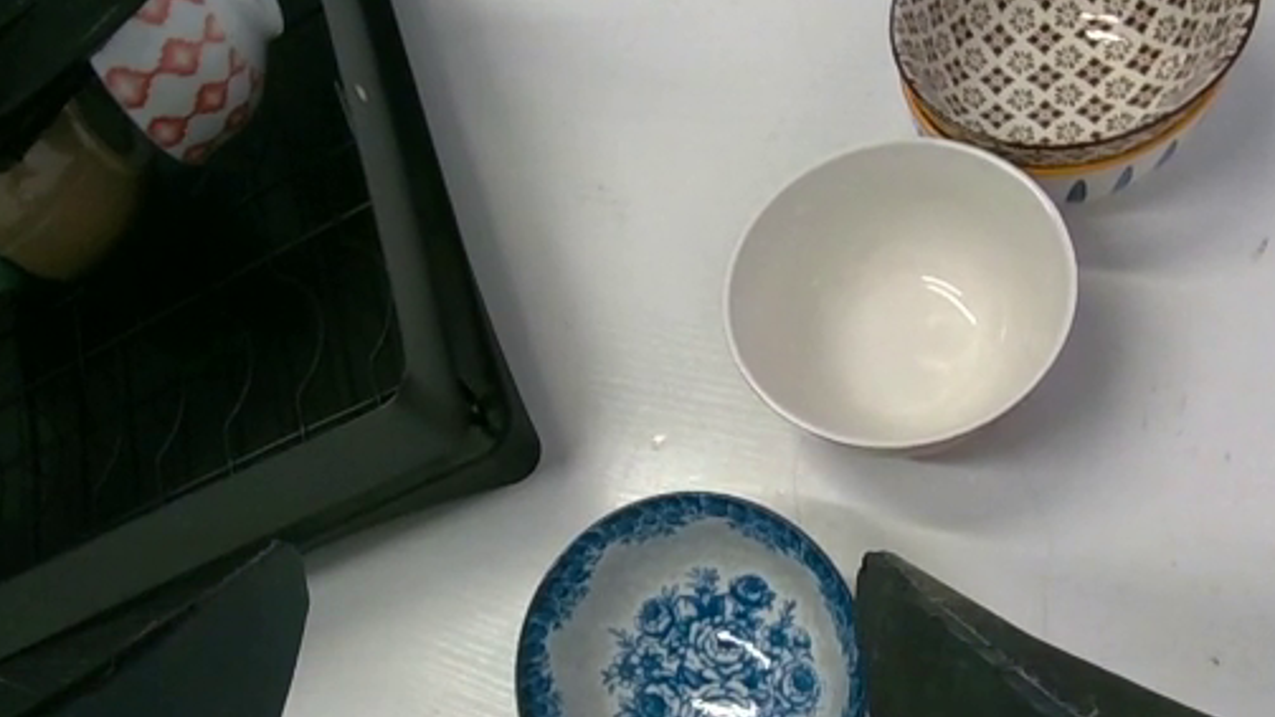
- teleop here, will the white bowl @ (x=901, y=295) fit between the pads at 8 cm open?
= no
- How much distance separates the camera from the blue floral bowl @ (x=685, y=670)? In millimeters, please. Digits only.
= 368
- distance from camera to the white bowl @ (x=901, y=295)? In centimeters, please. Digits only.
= 38.6
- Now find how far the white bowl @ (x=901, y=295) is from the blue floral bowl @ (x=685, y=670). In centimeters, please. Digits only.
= 16.6
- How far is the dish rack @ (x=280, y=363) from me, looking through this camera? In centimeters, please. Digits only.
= 46.1
